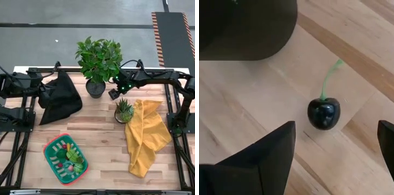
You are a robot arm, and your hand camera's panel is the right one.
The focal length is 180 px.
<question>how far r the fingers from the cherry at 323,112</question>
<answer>Approx. 2.1 centimetres.</answer>
